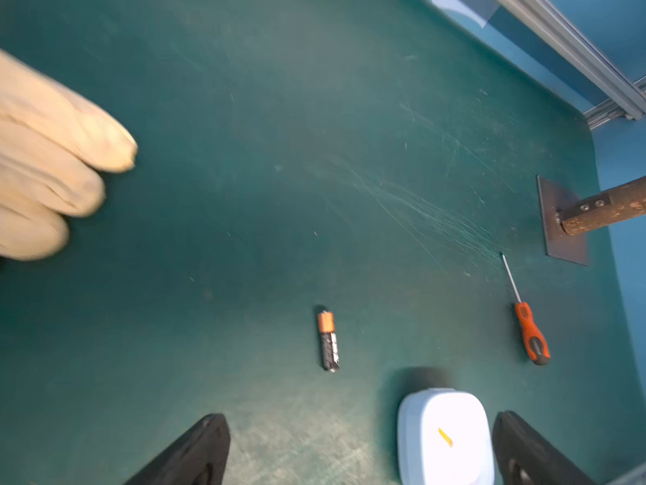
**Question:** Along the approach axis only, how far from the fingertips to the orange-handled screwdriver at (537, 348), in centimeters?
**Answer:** 21.6 centimeters

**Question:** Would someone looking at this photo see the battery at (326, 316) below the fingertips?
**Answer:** no

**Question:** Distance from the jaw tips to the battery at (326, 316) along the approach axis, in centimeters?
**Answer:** 13.4 centimeters

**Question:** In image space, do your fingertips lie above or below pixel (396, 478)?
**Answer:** above

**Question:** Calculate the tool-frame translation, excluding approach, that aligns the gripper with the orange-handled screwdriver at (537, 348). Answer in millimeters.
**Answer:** right 236 millimeters; down 178 millimeters

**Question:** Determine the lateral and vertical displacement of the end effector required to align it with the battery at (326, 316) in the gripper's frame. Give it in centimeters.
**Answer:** left 3.3 centimeters; down 6.4 centimeters

